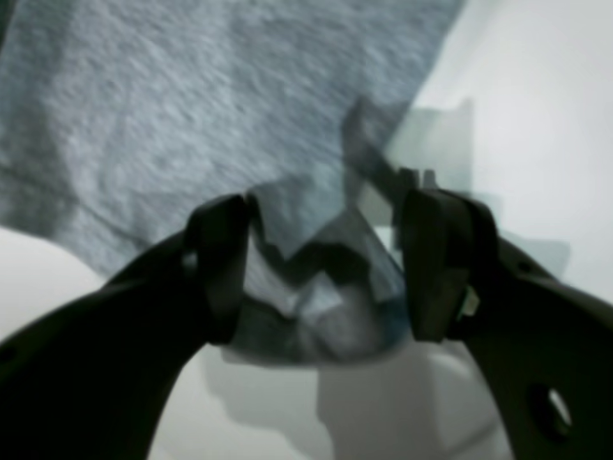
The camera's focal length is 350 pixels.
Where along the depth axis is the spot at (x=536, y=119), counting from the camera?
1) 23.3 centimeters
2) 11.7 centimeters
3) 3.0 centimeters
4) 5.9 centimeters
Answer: 2
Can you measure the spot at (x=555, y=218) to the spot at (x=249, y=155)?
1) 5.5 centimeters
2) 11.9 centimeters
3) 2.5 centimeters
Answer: 2
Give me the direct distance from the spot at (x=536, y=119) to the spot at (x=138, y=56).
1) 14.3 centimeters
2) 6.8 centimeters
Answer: 1
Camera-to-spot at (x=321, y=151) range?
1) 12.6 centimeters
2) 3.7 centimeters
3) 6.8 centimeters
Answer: 1
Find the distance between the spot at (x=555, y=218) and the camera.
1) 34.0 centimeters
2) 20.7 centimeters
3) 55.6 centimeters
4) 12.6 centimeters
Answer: 4
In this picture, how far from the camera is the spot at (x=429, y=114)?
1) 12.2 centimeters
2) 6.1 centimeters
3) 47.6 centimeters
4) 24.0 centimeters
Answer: 1
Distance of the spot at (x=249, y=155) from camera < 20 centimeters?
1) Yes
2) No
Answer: 1
